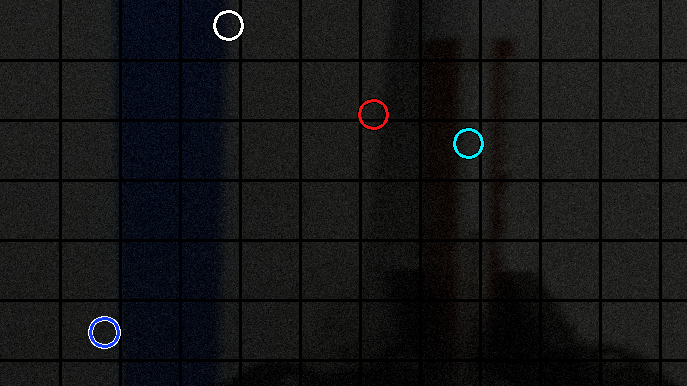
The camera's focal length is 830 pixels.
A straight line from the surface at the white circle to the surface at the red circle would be 1.4 in long.
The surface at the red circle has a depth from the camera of 7.1 in.
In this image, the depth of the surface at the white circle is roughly 6.9 in.
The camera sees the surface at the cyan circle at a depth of 6.2 in.
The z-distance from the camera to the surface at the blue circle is 7.6 in.
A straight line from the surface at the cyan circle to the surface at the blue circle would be 3.9 in long.
